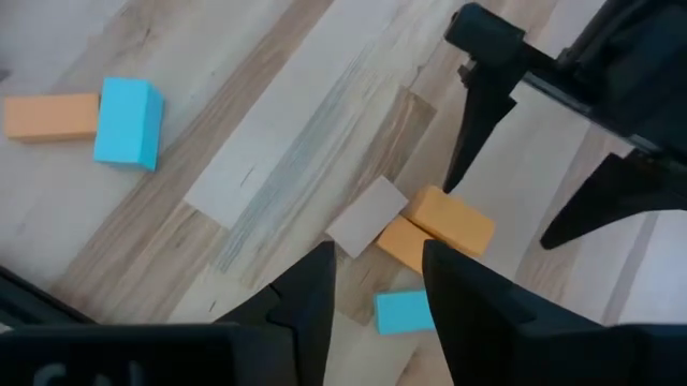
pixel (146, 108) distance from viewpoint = 246 mm
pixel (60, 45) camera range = 269 mm
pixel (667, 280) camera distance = 324 mm
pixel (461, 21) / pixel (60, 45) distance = 298 mm
